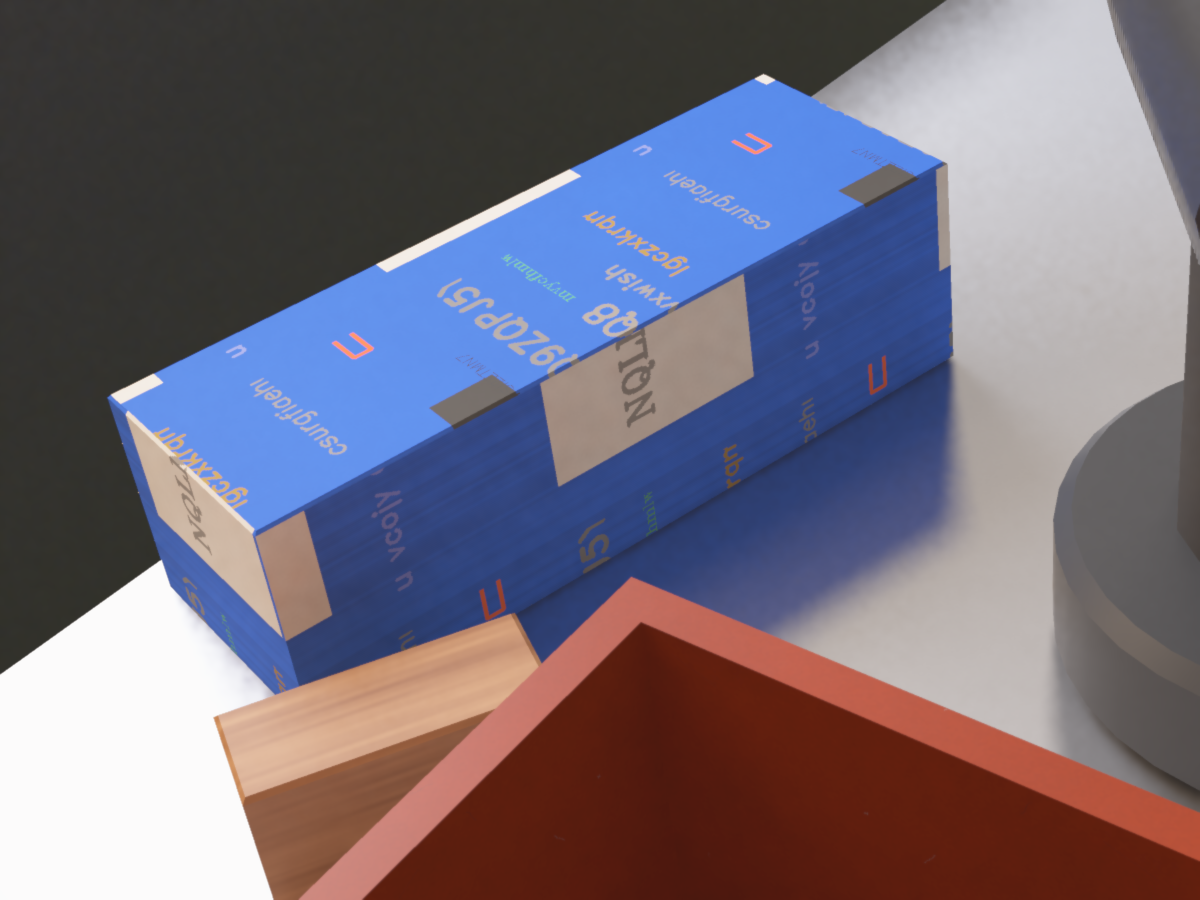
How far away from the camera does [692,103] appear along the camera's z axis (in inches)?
38.57

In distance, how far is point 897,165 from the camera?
0.56 meters

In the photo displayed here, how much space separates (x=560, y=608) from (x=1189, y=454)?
0.16 metres

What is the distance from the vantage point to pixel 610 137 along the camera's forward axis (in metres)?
0.94

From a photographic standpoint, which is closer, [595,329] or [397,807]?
[397,807]

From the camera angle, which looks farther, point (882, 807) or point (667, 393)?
point (667, 393)

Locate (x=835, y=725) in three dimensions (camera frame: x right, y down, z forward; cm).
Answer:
(3.6, 4.2, 32.6)

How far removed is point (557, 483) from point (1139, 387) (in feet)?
0.54

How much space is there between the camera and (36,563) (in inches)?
30.75

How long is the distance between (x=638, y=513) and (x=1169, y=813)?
0.835 feet

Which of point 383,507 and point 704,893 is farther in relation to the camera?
point 383,507

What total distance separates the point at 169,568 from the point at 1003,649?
20.9 centimetres

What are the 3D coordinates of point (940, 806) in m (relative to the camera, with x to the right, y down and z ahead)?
(0.051, 0.053, 0.321)

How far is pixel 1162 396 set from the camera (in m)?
0.51

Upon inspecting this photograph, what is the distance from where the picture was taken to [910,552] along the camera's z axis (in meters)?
0.53

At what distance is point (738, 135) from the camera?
577 millimetres

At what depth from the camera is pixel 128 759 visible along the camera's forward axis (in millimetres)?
507
